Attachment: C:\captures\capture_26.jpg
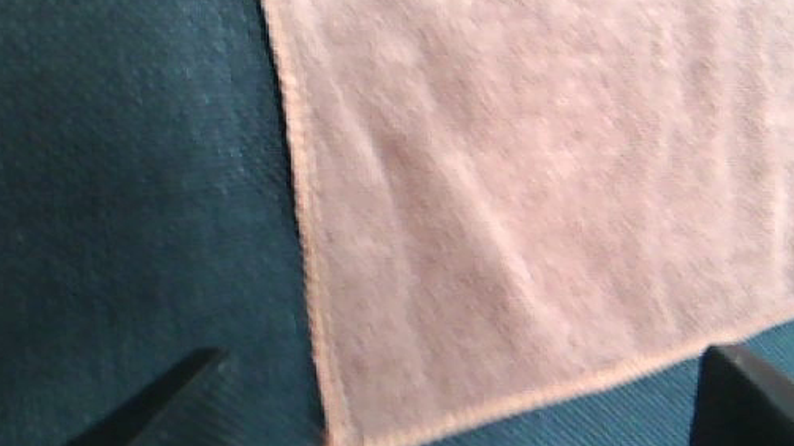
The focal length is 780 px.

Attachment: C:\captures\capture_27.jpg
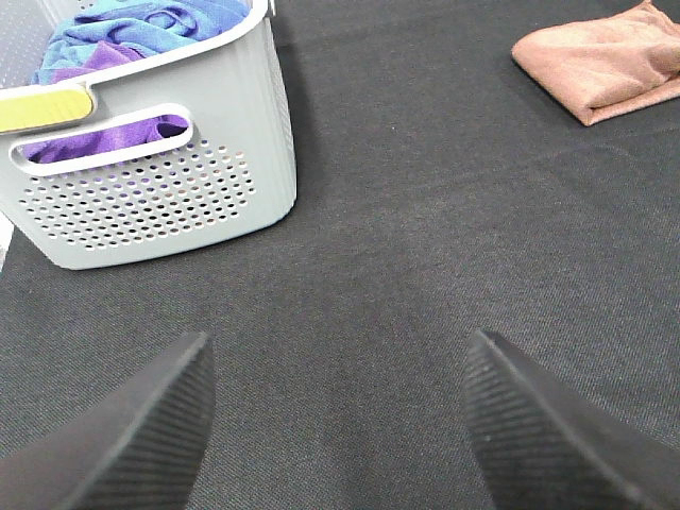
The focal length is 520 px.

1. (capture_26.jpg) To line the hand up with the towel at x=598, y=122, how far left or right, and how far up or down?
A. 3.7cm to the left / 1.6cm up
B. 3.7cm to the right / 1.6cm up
B
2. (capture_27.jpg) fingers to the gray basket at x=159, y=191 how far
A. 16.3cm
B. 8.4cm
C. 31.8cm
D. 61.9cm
C
